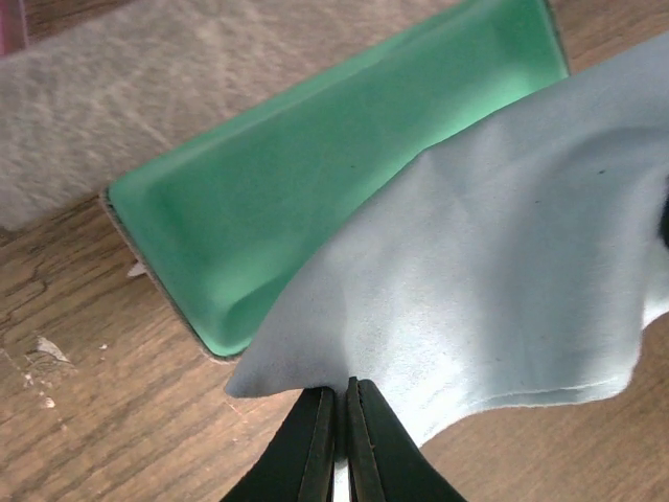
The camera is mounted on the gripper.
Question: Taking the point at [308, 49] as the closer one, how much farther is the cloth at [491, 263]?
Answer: 1.5 inches

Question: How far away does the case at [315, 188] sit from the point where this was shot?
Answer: 5.6 inches

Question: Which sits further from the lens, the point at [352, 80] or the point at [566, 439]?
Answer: the point at [566, 439]

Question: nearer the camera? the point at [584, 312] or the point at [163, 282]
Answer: the point at [584, 312]

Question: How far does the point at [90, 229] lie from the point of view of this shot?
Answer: 4.9 inches

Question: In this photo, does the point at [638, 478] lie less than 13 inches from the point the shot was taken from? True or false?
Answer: true

